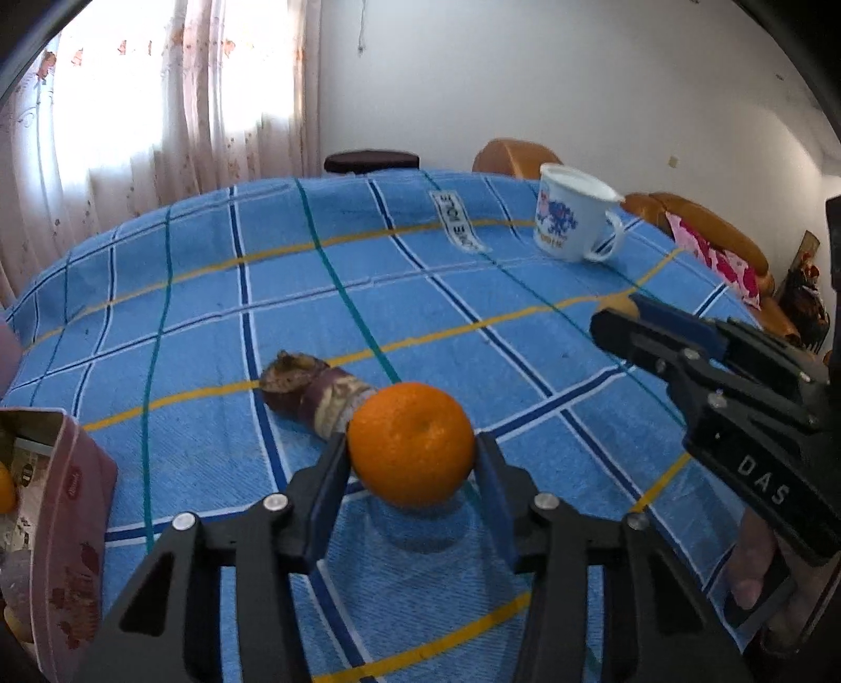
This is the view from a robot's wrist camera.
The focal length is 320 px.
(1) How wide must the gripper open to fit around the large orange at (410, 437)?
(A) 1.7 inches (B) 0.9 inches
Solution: A
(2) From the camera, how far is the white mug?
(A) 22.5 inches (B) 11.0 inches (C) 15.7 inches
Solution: B
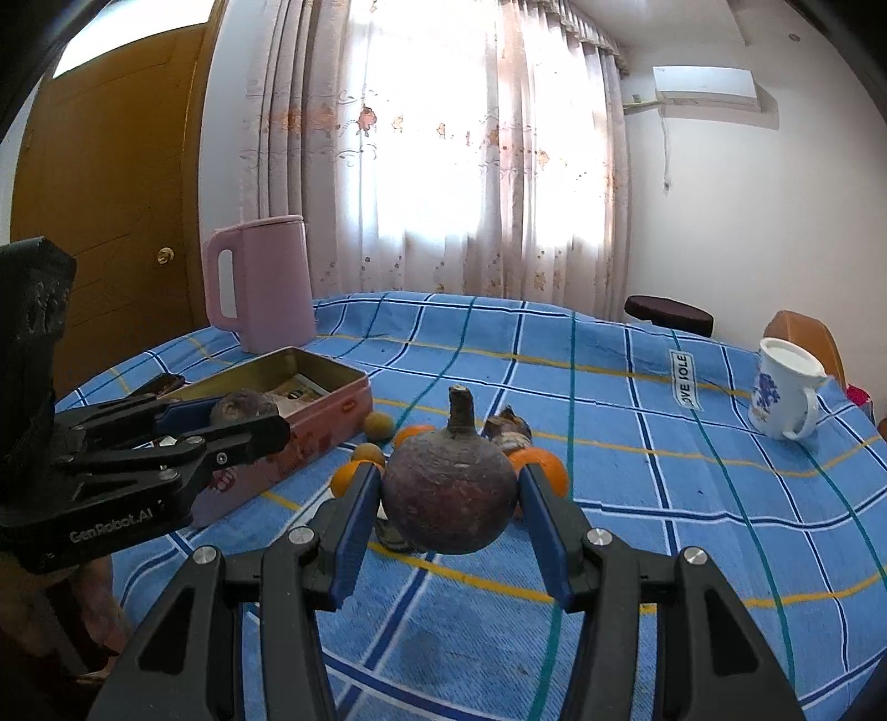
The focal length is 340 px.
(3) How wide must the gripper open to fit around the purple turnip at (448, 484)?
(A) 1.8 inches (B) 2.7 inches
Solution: A
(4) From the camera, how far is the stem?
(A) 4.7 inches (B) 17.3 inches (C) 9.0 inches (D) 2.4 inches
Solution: A
